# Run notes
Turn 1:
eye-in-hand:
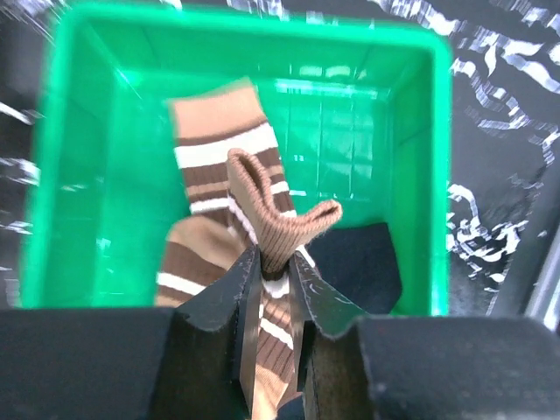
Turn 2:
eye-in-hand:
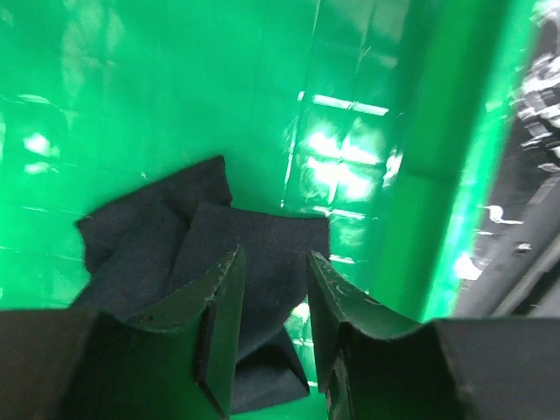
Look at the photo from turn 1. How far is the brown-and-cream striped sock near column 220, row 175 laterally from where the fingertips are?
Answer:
4.3 cm left
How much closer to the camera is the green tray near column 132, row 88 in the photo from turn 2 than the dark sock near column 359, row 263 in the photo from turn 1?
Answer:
7.4 cm
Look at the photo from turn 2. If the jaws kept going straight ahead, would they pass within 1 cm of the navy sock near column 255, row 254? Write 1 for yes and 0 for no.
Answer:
0
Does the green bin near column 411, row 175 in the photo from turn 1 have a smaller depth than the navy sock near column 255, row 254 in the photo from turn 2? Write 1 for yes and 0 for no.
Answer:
0
